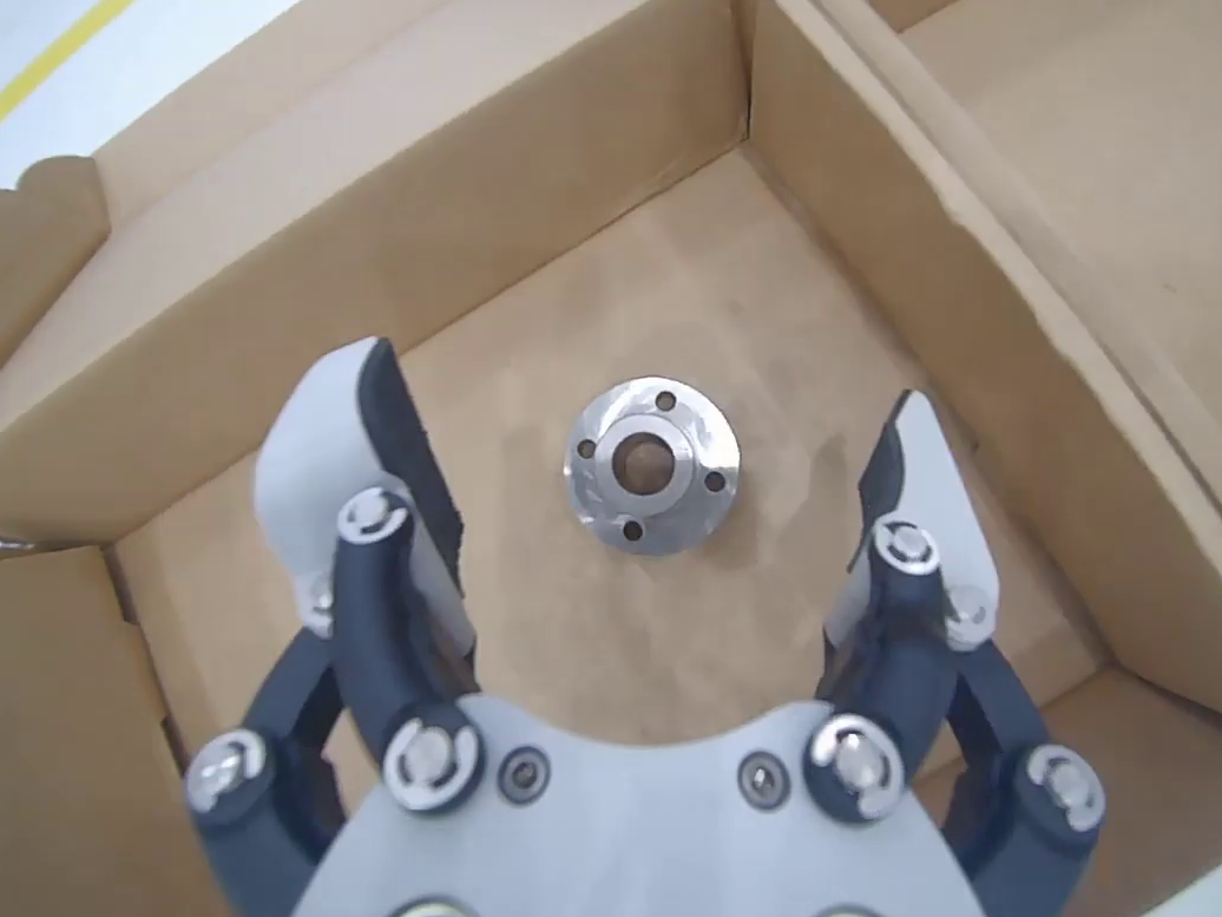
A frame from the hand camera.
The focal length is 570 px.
Question: Would you mind estimating how wide the round silver flange is?
Answer: roughly 5.6 cm

Question: how far away is the round silver flange from the camera in this shot
Answer: roughly 17.5 cm

